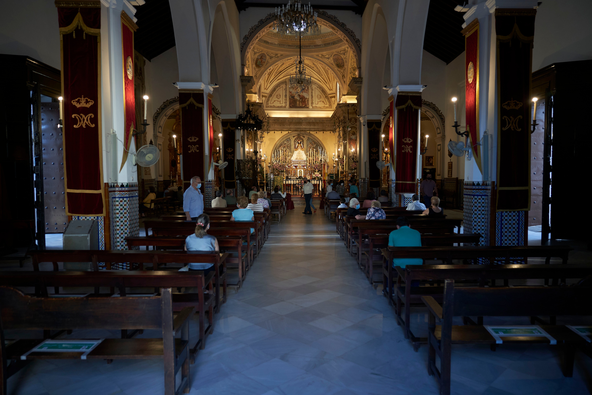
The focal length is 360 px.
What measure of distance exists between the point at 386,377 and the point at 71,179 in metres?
5.04

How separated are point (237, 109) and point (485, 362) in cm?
1310

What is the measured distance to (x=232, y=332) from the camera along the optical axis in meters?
3.44

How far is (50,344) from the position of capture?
2.39 m

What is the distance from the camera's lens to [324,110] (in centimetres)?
2745

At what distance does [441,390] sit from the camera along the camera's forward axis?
2395mm

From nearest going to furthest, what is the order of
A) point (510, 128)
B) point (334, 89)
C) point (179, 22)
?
point (510, 128)
point (179, 22)
point (334, 89)

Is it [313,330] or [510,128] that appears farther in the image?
[510,128]

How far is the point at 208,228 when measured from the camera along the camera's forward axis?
4.04 meters

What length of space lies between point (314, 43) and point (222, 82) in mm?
9131

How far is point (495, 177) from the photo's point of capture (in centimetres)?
564

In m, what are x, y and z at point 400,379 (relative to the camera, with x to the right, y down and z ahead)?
(0.77, 1.34, 2.63)

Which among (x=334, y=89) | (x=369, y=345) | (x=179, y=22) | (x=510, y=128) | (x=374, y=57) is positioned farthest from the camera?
(x=334, y=89)

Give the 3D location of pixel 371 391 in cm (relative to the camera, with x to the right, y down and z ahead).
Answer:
(52, 135, 249)

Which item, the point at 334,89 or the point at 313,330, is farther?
the point at 334,89

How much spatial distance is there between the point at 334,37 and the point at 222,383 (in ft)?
67.1

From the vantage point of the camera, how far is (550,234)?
8219mm

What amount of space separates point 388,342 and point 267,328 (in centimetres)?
115

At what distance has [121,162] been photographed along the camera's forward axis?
17.9 feet

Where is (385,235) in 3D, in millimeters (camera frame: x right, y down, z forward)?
(1327, 564, 5312)

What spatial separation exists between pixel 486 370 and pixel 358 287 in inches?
86.6

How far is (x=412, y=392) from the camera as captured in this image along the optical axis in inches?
97.7
